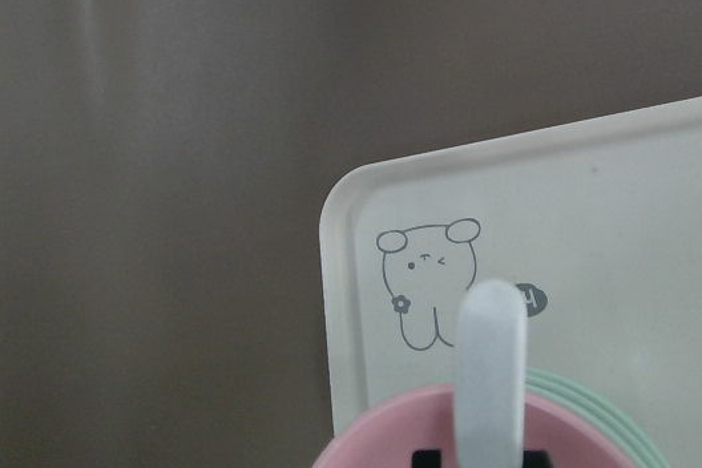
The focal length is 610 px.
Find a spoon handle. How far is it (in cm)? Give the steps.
Pixel: (489, 372)
Opposite edges: (454, 375), (525, 375)
Size in the image = 525 − 454 = 71 px
Real size ≈ 1.9 cm
Depth = focal length × real size ÷ size in the image = 610 × 1.9 ÷ 71 = 16.3 cm
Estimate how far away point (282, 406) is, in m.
0.344
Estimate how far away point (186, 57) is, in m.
0.415
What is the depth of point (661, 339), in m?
0.270
